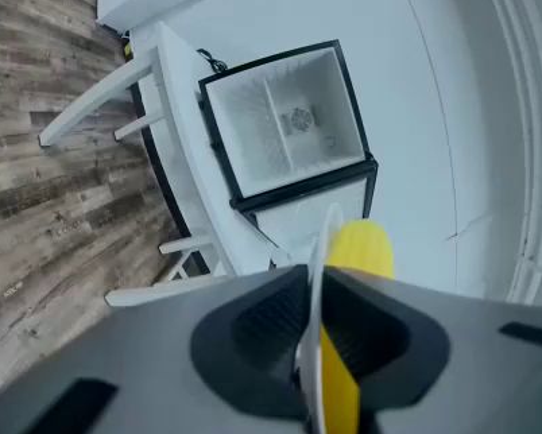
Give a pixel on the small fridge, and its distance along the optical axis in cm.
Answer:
(289, 121), 74.0 cm

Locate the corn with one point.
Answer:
(363, 251)

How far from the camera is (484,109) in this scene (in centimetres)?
93.3

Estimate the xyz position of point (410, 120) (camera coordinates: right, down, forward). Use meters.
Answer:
(0.934, -0.627, 1.054)

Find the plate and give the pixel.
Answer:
[321, 252]

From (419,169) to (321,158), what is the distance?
94.7 centimetres

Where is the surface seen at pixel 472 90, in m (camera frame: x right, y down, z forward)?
(1.566, -0.927, 0.892)

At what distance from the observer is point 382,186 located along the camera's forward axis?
1249mm

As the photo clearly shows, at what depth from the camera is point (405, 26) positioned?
2.590 feet

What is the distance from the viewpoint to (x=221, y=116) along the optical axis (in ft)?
2.022

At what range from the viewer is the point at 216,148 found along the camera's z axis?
0.601 meters

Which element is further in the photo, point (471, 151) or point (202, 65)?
point (471, 151)

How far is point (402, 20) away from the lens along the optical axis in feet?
2.545

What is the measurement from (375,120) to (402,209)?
695 millimetres

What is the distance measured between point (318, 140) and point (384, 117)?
702 mm

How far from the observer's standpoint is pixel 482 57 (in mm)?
751

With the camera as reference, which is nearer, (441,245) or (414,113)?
(414,113)

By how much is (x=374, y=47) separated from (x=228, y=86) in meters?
1.065

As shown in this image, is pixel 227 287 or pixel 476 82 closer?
pixel 227 287

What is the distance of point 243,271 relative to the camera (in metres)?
0.623
